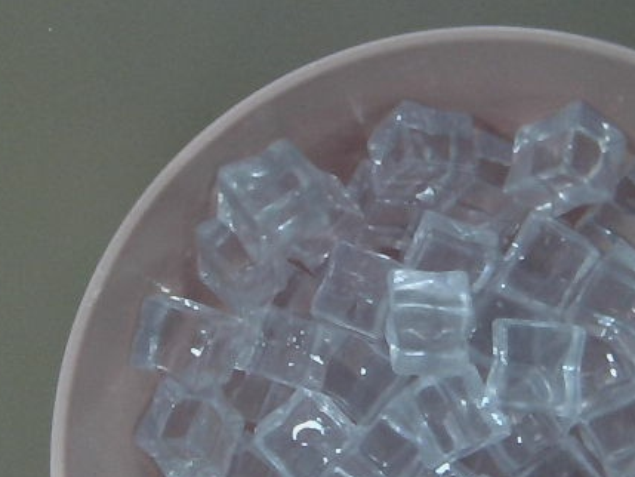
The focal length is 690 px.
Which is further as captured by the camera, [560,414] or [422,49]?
[560,414]

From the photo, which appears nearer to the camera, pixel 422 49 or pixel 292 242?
pixel 422 49

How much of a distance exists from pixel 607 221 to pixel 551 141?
0.090 ft

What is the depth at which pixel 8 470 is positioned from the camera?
251mm

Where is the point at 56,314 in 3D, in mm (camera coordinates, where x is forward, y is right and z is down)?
(259, -99, 29)

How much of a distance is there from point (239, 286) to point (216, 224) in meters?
0.019

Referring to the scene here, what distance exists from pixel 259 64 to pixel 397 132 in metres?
0.093

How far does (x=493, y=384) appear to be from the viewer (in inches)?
7.59

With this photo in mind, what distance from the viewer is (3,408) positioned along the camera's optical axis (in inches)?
10.01

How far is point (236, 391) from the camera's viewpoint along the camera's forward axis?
197mm

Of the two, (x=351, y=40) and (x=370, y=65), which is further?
(x=351, y=40)

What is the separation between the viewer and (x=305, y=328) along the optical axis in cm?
19.8

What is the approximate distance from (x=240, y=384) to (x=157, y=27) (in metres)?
0.150

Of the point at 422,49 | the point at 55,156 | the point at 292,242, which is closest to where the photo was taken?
the point at 422,49

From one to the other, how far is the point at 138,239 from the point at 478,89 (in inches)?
3.80

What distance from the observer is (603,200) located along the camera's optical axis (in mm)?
189

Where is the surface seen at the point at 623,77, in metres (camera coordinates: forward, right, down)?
(0.168, 0.074, -0.039)

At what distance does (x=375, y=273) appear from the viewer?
0.202 m

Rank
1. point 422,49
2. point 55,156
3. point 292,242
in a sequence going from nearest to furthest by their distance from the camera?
1. point 422,49
2. point 292,242
3. point 55,156

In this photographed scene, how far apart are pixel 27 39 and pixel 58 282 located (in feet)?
0.319

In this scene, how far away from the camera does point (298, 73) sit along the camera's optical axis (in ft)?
0.544

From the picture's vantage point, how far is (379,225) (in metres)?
0.203

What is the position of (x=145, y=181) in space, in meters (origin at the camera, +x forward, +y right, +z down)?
(0.263, -0.066, -0.022)
